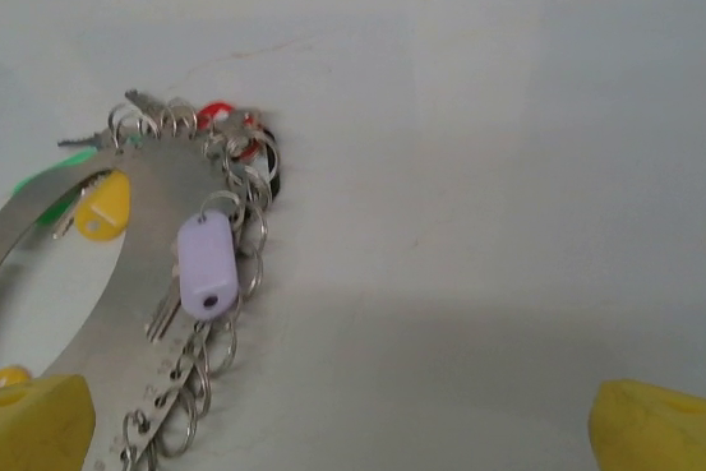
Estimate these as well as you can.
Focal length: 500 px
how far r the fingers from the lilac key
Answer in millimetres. 107
